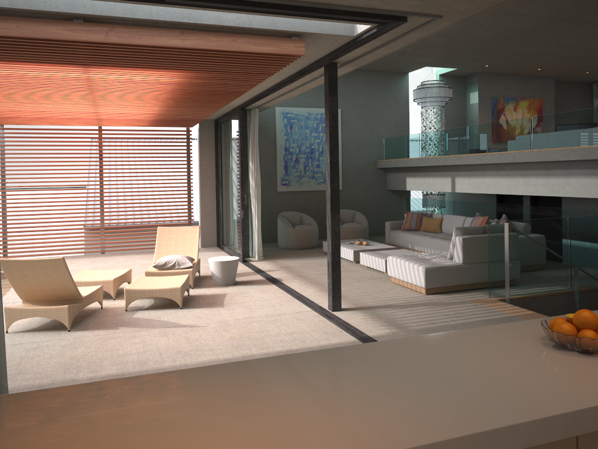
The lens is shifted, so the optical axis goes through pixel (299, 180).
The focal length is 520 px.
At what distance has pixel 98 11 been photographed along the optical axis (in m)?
4.19

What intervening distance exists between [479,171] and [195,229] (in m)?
5.59

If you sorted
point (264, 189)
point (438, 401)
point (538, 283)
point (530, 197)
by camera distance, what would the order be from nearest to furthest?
point (438, 401) < point (538, 283) < point (530, 197) < point (264, 189)

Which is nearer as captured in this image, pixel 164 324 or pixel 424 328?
pixel 424 328

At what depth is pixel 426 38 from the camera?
1028cm

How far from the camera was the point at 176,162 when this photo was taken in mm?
18203

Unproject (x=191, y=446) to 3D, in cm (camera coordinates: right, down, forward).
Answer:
(-29, 71, 139)

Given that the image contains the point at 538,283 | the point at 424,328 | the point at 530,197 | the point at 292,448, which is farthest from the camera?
the point at 530,197

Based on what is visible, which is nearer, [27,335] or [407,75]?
[27,335]

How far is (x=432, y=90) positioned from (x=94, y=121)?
26.9 feet

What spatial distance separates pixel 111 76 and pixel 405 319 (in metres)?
4.25

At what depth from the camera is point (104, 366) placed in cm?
451

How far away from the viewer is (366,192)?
13399mm

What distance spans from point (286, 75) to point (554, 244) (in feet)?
14.1

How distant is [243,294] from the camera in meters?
7.14

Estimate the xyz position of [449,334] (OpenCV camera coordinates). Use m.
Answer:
(0.67, 0.68, 2.30)

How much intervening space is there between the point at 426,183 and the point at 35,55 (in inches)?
355

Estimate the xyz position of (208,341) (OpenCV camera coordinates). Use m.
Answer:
(-0.91, 1.60, 5.15)

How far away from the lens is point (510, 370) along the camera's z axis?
6.15 feet

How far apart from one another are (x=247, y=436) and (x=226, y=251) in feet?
31.9

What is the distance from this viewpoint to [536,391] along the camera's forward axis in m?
1.69

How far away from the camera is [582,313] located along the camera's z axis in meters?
2.07

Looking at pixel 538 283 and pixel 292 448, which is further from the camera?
pixel 538 283
